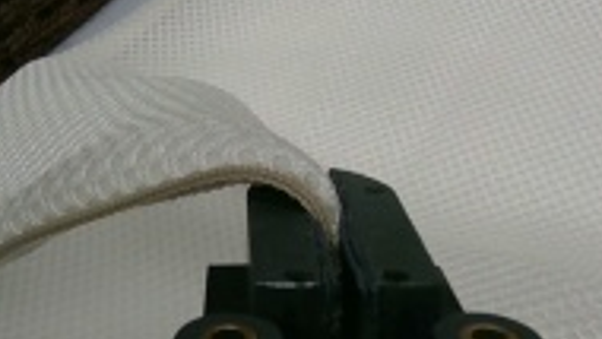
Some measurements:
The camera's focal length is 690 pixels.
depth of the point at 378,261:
83mm
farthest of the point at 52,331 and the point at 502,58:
the point at 502,58
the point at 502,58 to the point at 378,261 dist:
199mm
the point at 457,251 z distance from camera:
201mm
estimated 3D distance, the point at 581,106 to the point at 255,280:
195mm
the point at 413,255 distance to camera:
85mm
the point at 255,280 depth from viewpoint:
79mm
